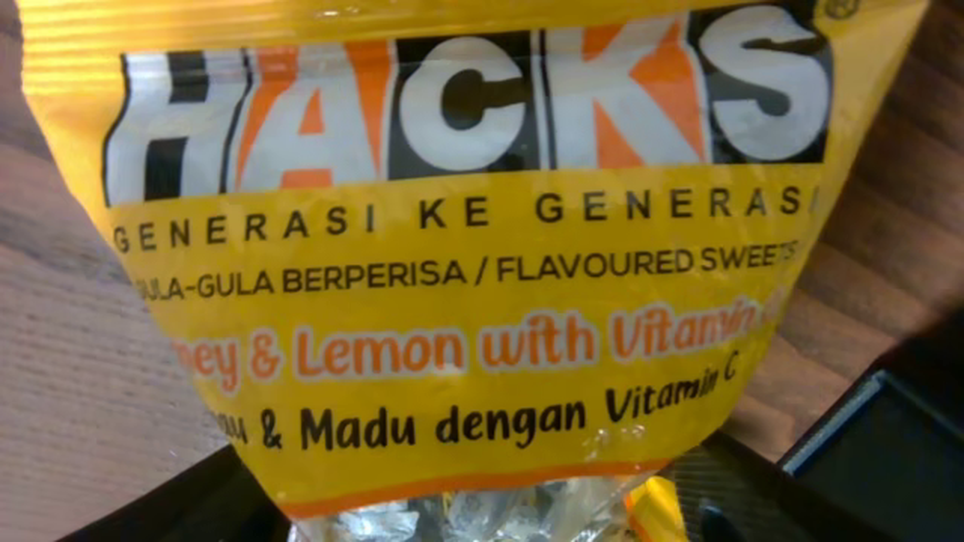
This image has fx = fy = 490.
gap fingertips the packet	46 millimetres
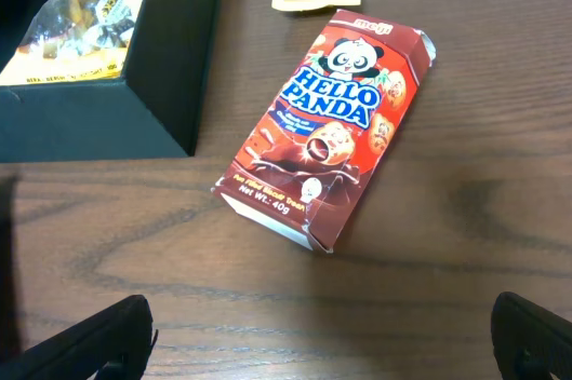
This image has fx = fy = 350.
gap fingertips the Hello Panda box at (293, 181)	93 millimetres
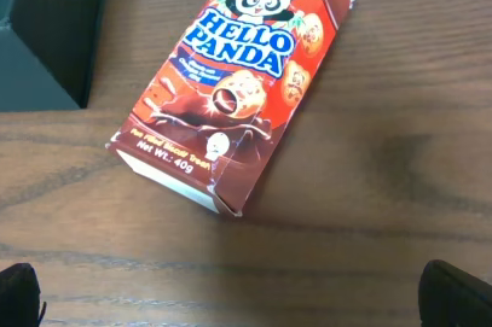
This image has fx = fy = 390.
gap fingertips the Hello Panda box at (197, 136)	93 millimetres
